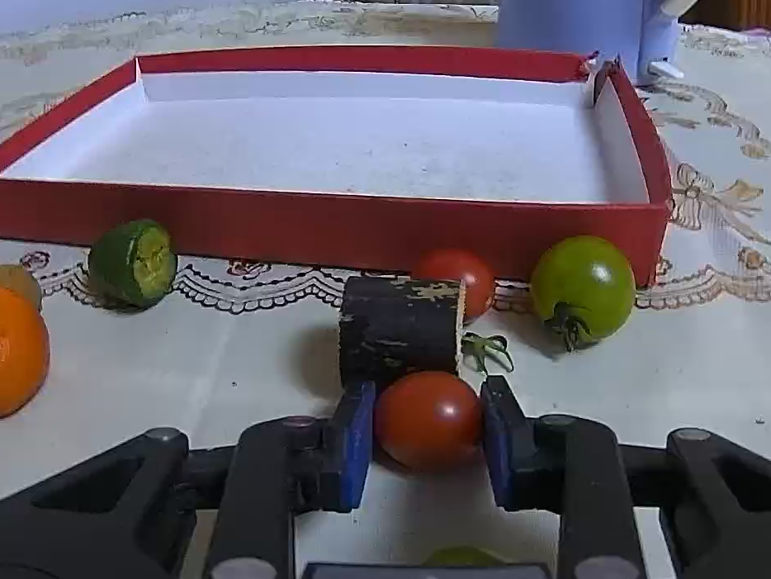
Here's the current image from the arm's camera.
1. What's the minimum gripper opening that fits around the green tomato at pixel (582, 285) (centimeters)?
Approx. 3.3 centimetres.
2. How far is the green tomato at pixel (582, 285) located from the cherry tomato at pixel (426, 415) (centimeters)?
Approx. 7.7 centimetres.
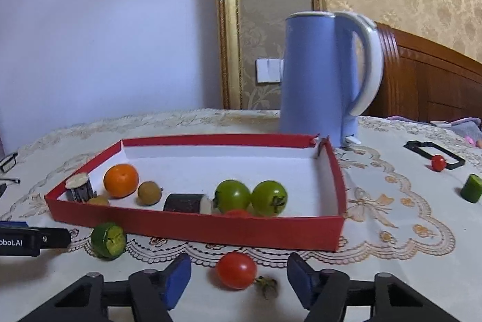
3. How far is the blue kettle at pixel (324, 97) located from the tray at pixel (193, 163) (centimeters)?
Approx. 22.6 centimetres.
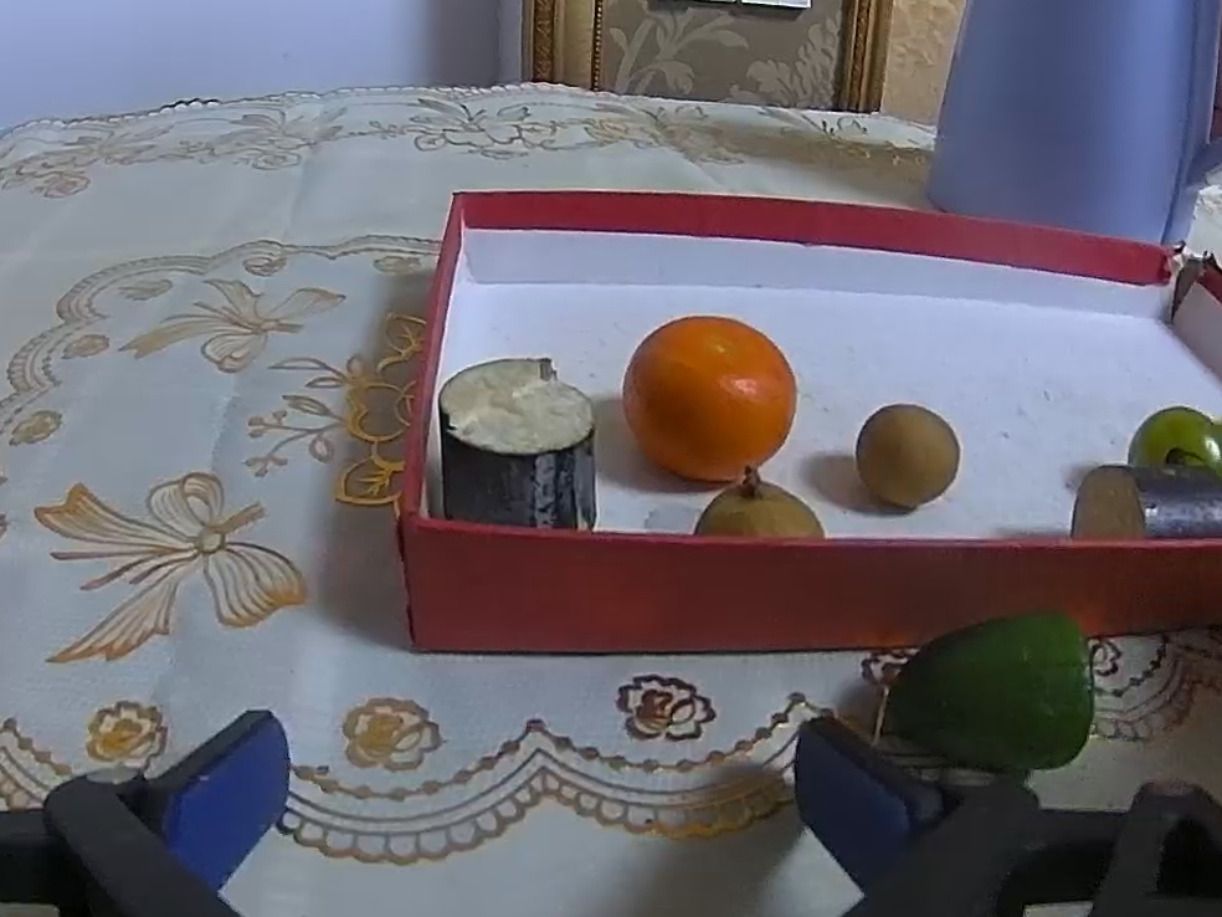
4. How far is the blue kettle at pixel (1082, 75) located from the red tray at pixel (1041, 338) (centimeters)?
Approx. 16.2 centimetres.
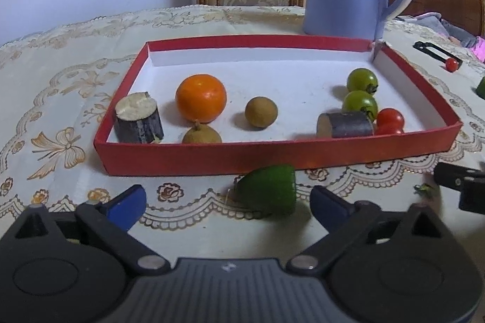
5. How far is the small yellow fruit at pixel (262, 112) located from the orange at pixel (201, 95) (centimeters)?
Approx. 5.0 centimetres.
